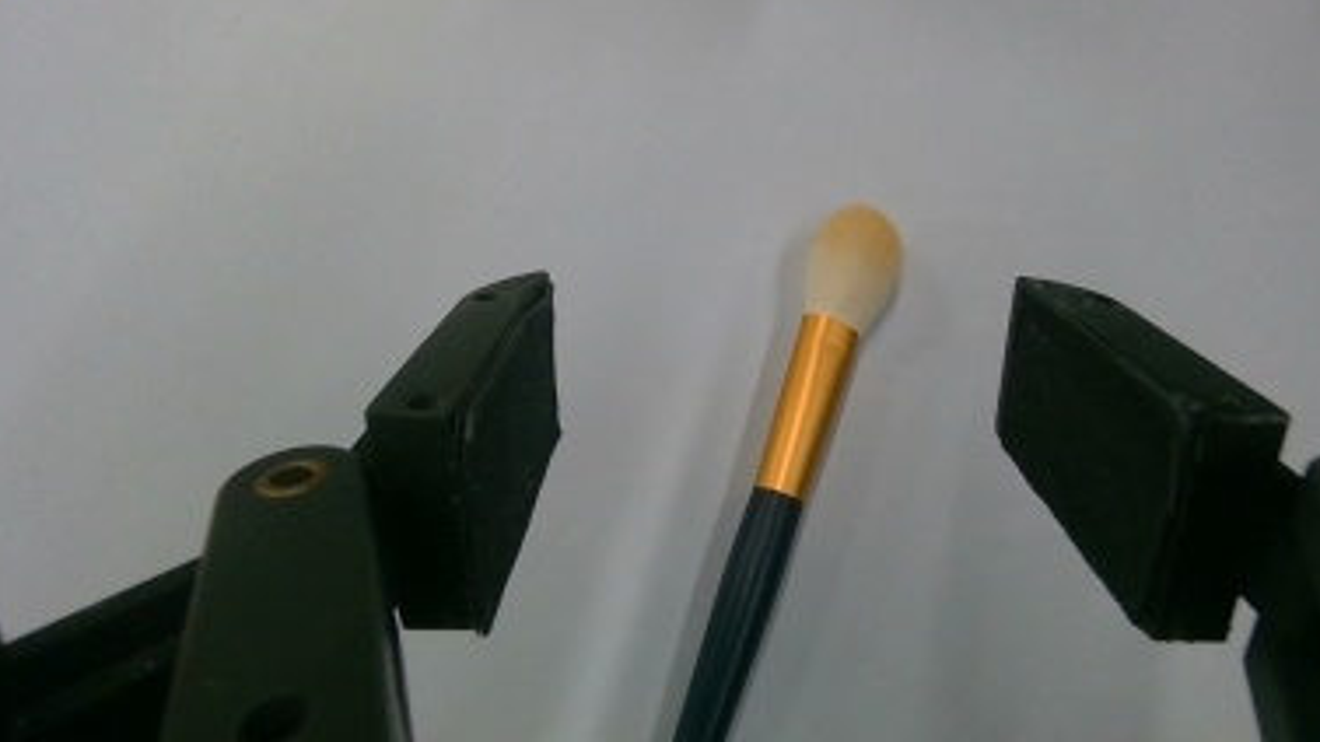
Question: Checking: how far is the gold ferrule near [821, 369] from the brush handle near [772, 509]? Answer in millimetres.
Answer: It comes to 37 millimetres.

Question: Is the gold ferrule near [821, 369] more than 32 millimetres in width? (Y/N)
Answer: N

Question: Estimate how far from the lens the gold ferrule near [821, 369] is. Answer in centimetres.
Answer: Maybe 18.8 centimetres.

